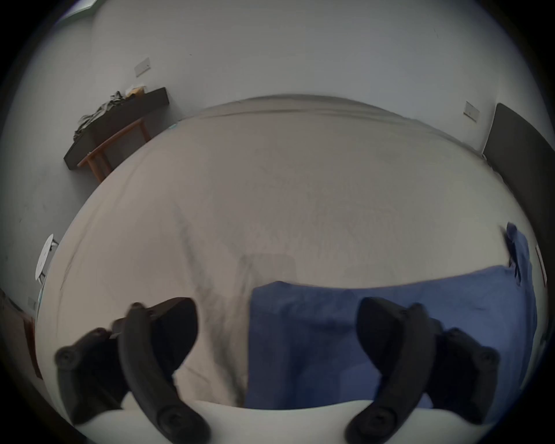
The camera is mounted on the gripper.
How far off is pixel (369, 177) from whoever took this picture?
22.1 cm
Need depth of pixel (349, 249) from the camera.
14.6 cm
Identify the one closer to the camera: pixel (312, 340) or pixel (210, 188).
pixel (312, 340)
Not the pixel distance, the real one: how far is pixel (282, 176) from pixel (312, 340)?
20.0 cm
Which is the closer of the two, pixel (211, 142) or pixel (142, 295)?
pixel (142, 295)
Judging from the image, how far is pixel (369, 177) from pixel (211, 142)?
34.5 cm
